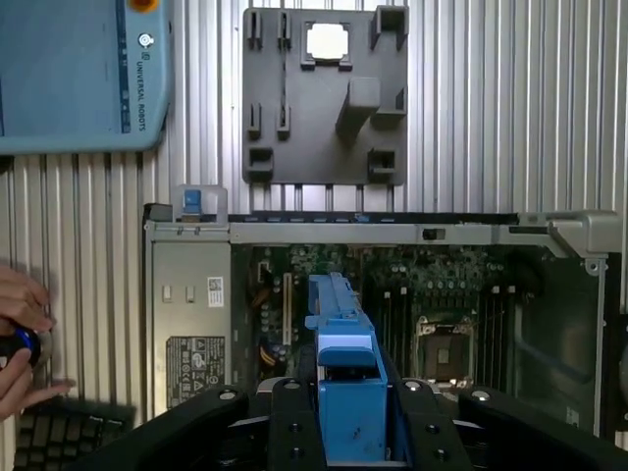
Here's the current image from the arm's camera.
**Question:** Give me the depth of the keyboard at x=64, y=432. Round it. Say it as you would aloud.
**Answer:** Forty-seven centimetres

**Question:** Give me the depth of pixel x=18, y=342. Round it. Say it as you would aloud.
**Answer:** Forty-five centimetres

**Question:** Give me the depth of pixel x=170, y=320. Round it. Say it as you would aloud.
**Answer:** Thirty-three centimetres

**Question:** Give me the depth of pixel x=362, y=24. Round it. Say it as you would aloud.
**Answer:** Forty-eight centimetres

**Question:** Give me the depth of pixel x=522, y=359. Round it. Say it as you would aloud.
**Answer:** Forty-eight centimetres

